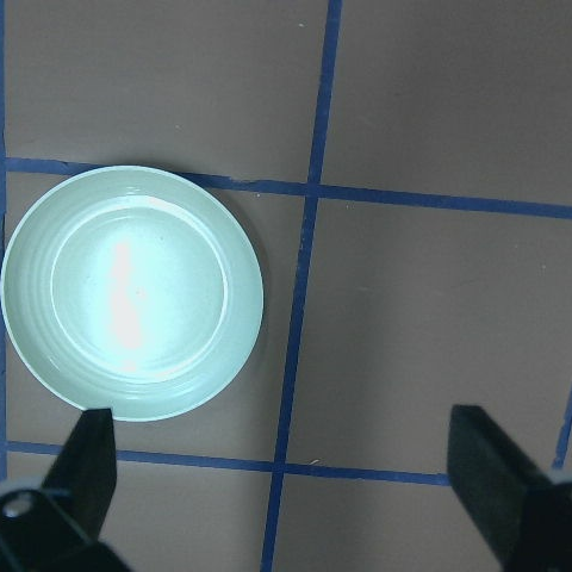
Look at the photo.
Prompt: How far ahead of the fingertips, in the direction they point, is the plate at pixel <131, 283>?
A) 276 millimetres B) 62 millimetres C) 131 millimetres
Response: A

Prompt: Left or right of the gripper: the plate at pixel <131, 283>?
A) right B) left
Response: B

